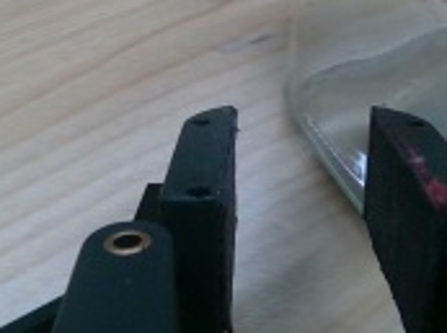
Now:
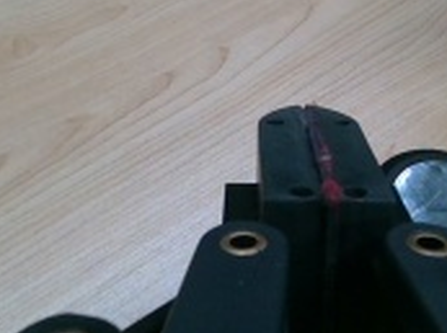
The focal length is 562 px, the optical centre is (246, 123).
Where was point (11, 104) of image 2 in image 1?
out of view
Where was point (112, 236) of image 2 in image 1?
out of view
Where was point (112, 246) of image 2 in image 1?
out of view
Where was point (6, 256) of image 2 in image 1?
out of view
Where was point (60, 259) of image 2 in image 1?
out of view
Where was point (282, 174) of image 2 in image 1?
on the gripper
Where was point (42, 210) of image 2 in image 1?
out of view
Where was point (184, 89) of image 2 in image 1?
out of view
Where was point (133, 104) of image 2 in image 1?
out of view
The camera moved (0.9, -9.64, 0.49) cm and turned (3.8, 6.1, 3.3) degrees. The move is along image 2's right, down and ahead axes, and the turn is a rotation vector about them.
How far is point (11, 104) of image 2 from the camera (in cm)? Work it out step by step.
Match in image 1: out of view, so can't triangulate
Depth: about 24.2 cm
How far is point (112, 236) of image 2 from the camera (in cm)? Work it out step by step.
Match in image 1: out of view, so can't triangulate
Depth: about 20.3 cm
